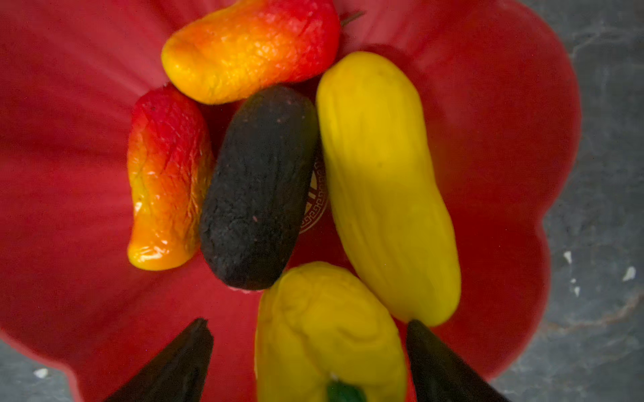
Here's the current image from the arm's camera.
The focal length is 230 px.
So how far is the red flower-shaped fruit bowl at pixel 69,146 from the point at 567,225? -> 0.293 m
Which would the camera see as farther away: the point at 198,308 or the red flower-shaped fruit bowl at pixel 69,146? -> the point at 198,308
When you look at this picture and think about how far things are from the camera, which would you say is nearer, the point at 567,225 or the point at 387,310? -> the point at 387,310
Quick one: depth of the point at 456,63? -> 0.107 m
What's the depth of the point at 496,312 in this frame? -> 0.105 m
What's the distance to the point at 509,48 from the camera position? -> 0.095 m
